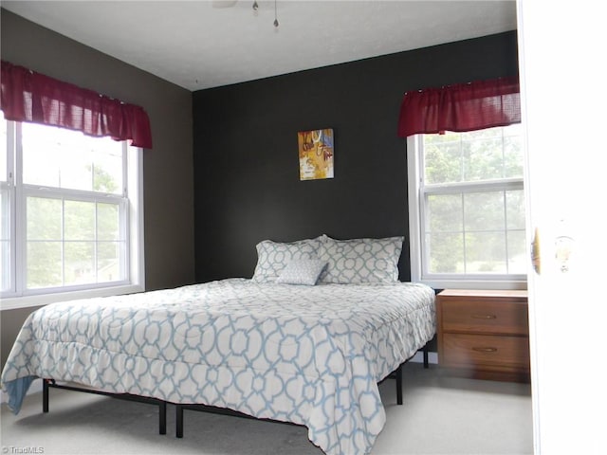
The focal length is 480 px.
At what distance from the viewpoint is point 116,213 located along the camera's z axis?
171 inches

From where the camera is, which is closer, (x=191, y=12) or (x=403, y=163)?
(x=191, y=12)

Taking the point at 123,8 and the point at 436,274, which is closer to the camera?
the point at 123,8

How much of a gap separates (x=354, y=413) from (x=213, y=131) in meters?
3.80

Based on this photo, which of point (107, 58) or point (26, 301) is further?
point (107, 58)

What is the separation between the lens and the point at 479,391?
3.22m

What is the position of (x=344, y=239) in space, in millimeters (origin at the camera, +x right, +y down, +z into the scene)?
(385, 111, 4484)

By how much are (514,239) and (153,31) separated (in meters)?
3.33

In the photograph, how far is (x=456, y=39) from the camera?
4.05 m

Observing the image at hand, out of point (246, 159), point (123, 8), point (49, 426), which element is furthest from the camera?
point (246, 159)

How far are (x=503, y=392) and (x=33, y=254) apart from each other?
11.3 feet

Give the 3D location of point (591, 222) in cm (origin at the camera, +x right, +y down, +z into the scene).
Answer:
(28, -1, 46)

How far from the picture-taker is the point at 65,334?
8.95ft

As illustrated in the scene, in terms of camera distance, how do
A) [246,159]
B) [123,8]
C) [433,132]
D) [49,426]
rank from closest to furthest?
[49,426] → [123,8] → [433,132] → [246,159]

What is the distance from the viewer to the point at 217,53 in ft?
13.9

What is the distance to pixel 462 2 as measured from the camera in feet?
11.2

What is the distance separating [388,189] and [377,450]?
2.50 meters

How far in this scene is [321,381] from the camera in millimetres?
2043

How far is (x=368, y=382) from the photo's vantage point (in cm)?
205

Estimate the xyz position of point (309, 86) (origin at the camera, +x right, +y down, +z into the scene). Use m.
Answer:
(0.06, -1.37, 4.69)

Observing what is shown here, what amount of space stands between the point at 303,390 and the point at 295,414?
11cm

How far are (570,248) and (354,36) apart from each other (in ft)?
12.6

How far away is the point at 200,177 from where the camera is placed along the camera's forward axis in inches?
205
